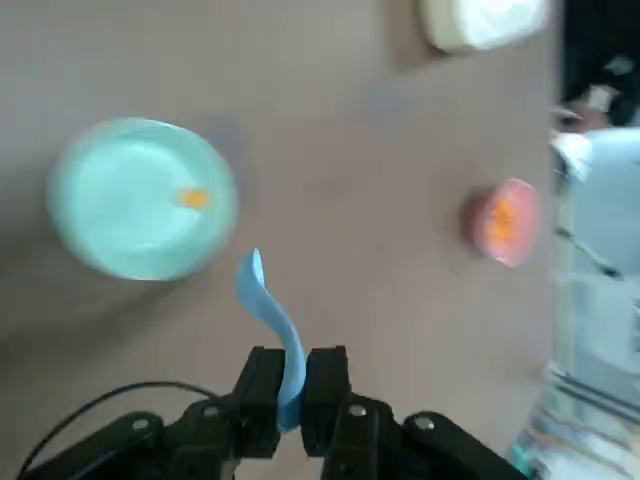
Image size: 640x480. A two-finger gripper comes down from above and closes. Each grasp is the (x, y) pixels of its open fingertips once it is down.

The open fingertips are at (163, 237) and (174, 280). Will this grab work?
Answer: Yes

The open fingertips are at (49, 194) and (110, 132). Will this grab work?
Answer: No

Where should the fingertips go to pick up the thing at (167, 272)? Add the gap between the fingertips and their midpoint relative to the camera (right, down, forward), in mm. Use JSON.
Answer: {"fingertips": [[171, 215], [219, 257]], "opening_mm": 59, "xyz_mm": [-113, -6, 344]}

